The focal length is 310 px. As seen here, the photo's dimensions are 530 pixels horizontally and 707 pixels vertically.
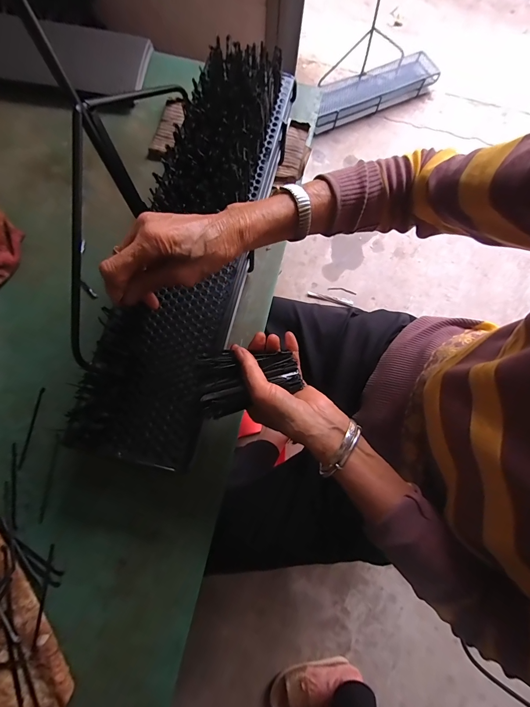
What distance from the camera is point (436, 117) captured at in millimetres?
1516

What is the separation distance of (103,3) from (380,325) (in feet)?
5.265

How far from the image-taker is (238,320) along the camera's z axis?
0.492m

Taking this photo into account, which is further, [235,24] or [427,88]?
[427,88]

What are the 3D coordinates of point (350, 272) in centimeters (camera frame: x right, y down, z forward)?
(32.7, -30.9, 118.8)

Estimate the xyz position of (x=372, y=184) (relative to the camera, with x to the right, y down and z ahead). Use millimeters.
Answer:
(113, -178, 327)

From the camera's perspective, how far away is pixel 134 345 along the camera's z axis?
0.379 metres

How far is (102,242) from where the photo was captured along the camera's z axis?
20.18 inches

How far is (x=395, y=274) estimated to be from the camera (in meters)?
1.194

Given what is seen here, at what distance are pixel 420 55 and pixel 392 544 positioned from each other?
2.063m

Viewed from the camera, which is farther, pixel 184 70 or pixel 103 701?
pixel 184 70

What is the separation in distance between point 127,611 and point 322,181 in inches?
21.85

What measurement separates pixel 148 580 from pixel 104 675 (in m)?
0.100

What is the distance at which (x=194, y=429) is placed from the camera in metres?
0.363

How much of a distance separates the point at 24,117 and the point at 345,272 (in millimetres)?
978

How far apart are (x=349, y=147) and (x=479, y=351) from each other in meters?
1.341

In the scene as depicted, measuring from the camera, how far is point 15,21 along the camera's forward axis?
59.0 centimetres

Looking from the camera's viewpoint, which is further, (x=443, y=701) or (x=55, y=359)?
(x=443, y=701)

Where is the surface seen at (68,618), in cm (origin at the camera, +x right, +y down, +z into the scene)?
(-24.1, 32.5, 38.0)

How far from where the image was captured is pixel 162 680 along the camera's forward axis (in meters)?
0.358

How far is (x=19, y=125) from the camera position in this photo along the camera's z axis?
0.558 metres

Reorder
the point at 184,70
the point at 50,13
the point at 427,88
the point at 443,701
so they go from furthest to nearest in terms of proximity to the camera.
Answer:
the point at 427,88
the point at 50,13
the point at 443,701
the point at 184,70

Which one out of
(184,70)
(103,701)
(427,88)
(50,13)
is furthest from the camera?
(427,88)
